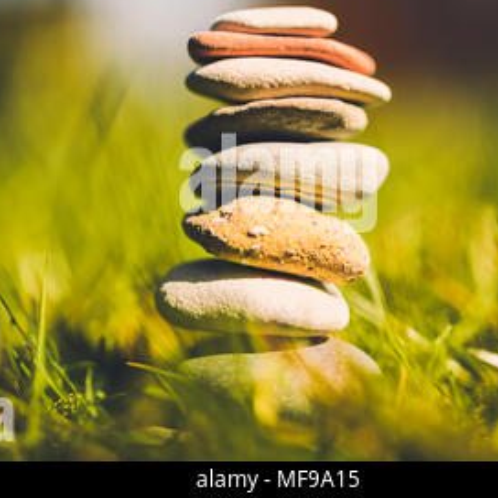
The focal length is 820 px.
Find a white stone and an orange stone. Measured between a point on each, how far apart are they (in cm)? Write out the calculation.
White stone: pixel (249, 301), depth ≈ 23.8 cm
Orange stone: pixel (279, 48), depth ≈ 25.5 cm
Gap in the image plane ≈ 7.7 cm
Depth gap = 25.5 − 23.8 = 1.7 cm
Total distance = √(gap in the image plane² + depth gap²) = √(7.7² + 1.7²) = 7.9 cm
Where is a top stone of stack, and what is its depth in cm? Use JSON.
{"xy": [279, 21], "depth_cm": 25.3}
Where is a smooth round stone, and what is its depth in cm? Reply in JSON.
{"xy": [282, 81], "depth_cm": 24.7}
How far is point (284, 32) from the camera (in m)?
0.256
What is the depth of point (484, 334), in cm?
27.4
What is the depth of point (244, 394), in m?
0.226
